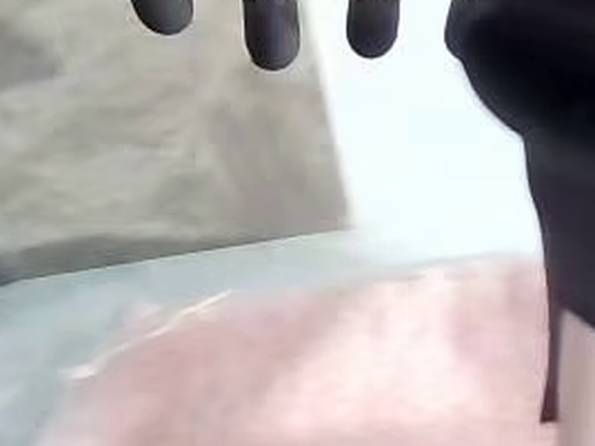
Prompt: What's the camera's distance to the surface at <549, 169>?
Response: 6.4 cm

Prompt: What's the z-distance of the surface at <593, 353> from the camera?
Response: 7.5 cm

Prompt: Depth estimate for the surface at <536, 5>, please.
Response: 5.6 cm

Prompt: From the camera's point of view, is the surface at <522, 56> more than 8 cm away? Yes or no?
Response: no

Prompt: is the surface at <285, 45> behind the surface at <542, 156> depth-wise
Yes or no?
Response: yes

